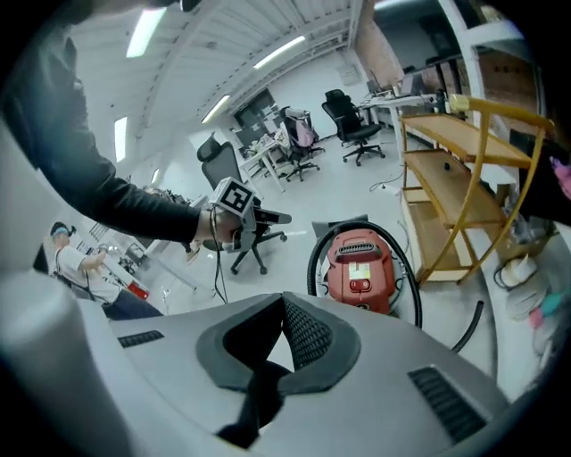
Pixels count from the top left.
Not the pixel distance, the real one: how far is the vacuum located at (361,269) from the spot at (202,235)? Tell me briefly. Looks like 17.2 in.
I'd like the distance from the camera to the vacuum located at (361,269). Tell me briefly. Around 14.3 in.
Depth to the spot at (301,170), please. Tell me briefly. Depth: 94.7 in.
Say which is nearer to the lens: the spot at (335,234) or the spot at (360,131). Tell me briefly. the spot at (335,234)
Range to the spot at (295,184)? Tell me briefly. 91.6 in or so.
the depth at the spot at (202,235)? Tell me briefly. That's 10.5 in.
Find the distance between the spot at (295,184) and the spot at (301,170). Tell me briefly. Approximately 13.2 in.
